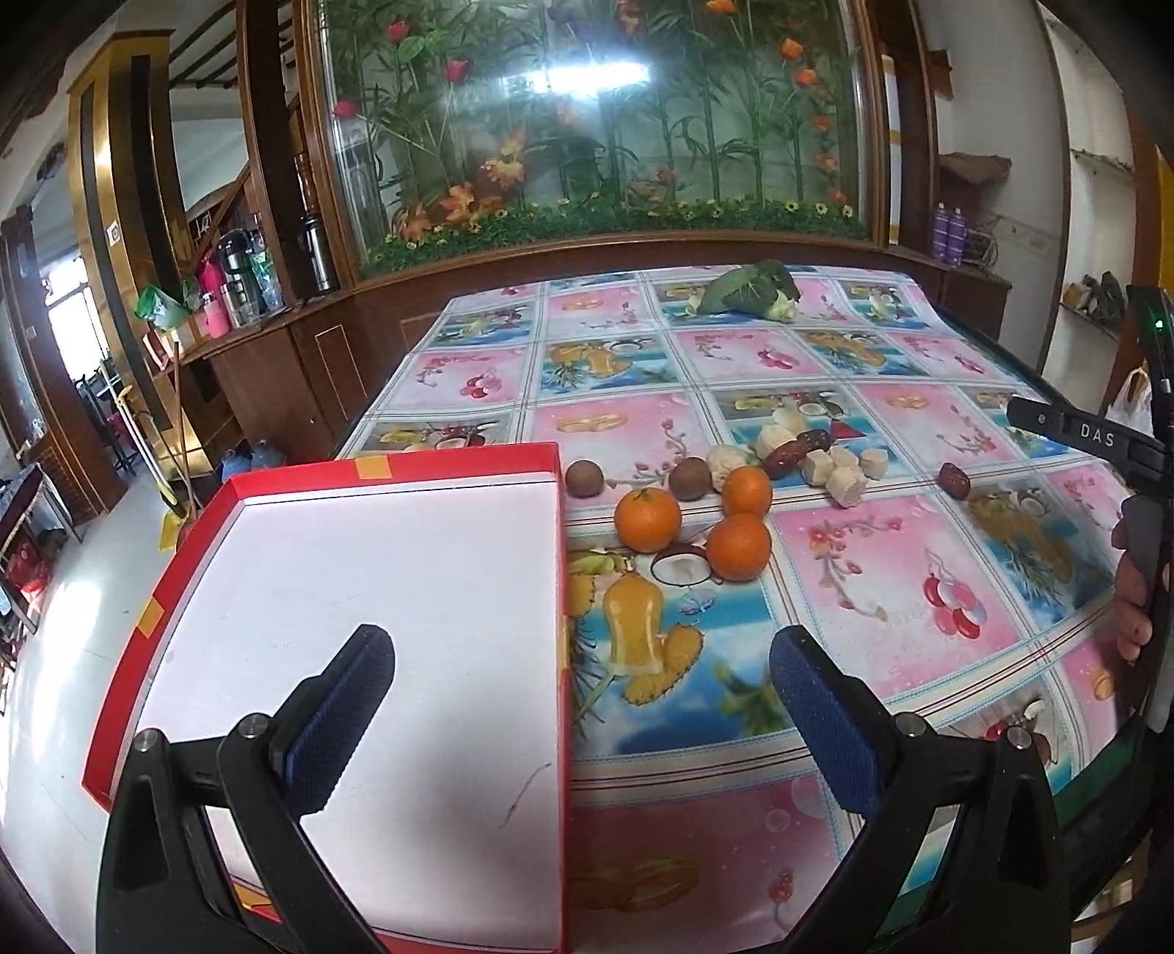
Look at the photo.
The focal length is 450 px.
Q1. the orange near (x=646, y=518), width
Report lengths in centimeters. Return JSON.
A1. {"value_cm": 3.4}

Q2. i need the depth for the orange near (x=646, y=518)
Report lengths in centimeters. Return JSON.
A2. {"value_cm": 22.4}

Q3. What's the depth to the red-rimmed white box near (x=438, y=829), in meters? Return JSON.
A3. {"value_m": 0.130}

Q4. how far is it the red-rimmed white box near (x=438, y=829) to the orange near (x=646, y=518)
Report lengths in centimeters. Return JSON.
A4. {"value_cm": 17.1}

